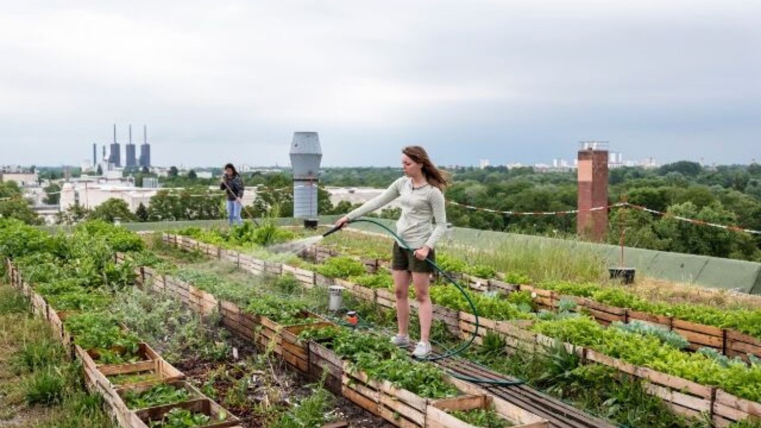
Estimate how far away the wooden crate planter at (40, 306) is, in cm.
699.6
